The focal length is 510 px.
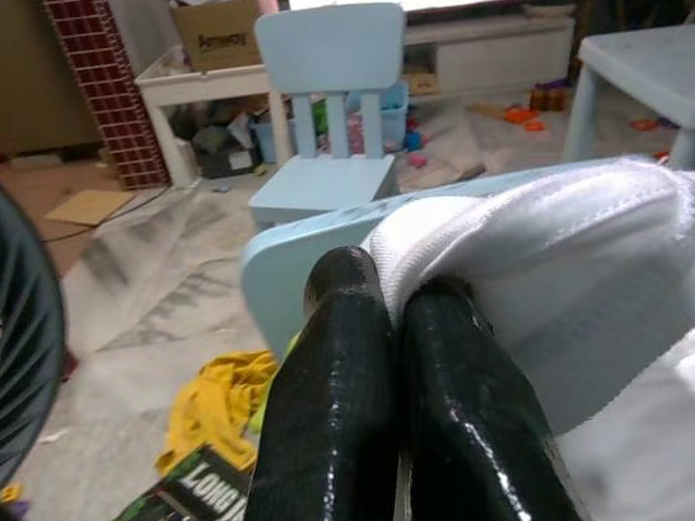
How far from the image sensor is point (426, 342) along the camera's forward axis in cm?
6.5

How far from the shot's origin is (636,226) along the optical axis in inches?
3.19

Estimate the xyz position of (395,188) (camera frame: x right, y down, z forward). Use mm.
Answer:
(124, -184, 1275)

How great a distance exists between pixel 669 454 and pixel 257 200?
1.001m

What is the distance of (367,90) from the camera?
3.875ft

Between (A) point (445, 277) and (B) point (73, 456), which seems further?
(B) point (73, 456)

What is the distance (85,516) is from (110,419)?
20.1cm

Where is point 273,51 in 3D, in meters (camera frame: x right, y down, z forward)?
(-0.179, -0.510, 1.207)

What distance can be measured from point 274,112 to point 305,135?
403mm

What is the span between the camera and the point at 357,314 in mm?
67

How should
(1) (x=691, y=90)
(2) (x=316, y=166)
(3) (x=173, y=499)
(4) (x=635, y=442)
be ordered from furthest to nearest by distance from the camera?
(2) (x=316, y=166) > (1) (x=691, y=90) > (3) (x=173, y=499) > (4) (x=635, y=442)

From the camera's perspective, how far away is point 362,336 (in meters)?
0.064

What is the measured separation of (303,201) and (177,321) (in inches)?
18.45

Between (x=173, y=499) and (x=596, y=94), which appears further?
(x=596, y=94)

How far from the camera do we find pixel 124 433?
1.027 m

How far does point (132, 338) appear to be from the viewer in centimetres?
123.7

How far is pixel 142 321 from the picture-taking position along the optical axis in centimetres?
128.2

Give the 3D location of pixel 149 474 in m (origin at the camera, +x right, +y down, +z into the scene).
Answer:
(-0.375, 0.407, 0.957)

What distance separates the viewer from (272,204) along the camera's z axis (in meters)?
1.121

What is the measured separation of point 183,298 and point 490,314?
1.345 meters

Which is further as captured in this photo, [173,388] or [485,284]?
[173,388]

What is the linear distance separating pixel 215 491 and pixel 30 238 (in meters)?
0.593

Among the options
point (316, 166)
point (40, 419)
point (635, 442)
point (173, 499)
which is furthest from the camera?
point (316, 166)
